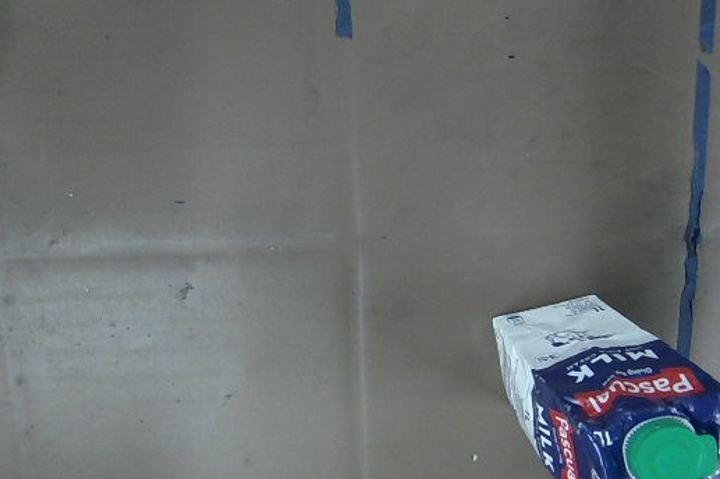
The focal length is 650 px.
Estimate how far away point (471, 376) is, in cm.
47.1
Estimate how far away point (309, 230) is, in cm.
44.7
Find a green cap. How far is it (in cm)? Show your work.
Location: (667, 457)
Opposite edges: (624, 456), (717, 456)
Size in pixels = 717 - 624 = 93 px
Actual size ~ 3.9 cm
Depth = focal length * actual size / size in pixels = 650 * 3.9 / 93 = 27.3 cm
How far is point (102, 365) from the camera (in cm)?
46.5
